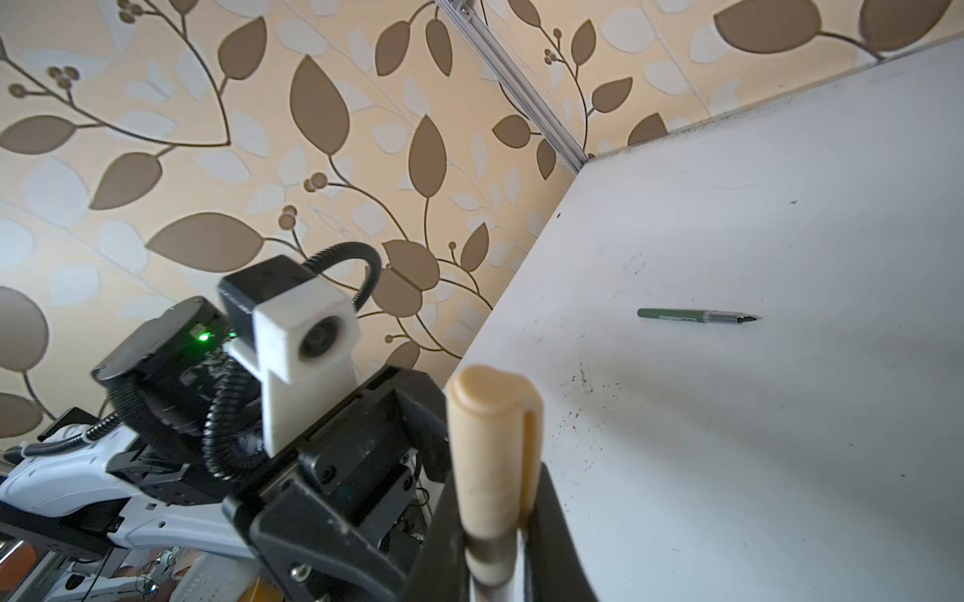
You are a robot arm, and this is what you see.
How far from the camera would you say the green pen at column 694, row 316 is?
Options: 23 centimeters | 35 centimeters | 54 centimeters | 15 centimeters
35 centimeters
